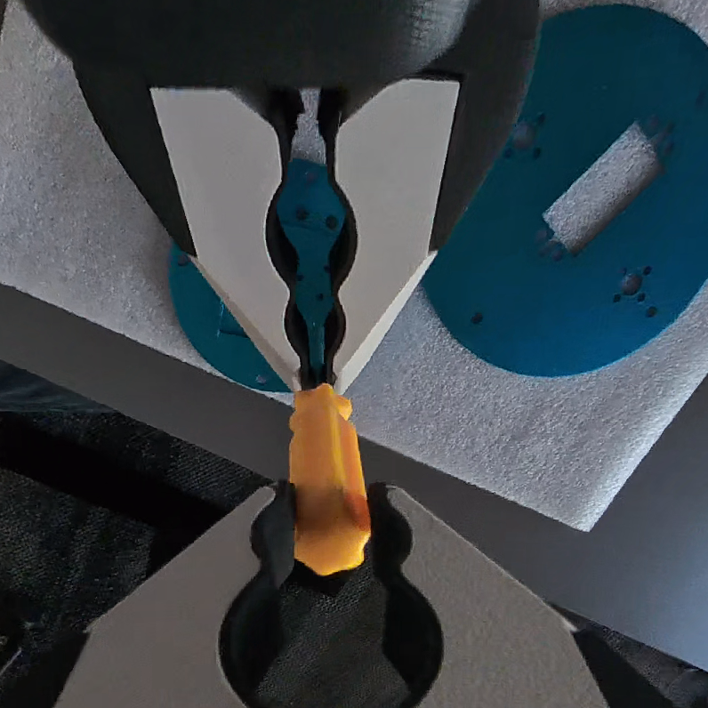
The distance between the lens and pixel column 186, row 271 is 26.5cm.
Ranking pixel column 565, row 439 and pixel column 180, row 84 by depth, the farther comes out as pixel column 565, row 439.
The 3D distance between pixel column 186, row 271 and pixel column 565, row 439 comes to 16.9cm.
The real-world distance between pixel column 707, row 140 and pixel column 180, row 84 is approximately 25.3cm.
As far as I can tell, pixel column 707, row 140 is 28.3cm from the camera.
Measured from the camera, pixel column 396, row 552 is 11.0cm away.
